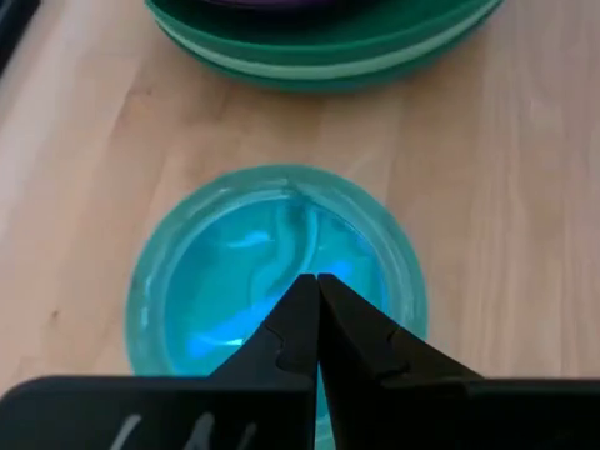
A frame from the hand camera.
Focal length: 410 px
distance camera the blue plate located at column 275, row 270 0.218 m
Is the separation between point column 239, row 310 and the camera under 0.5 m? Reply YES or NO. YES
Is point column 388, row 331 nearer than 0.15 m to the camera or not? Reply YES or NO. YES
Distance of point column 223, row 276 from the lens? 0.219 m
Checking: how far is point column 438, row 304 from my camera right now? 0.206 m
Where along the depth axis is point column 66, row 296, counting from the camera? 0.225 m
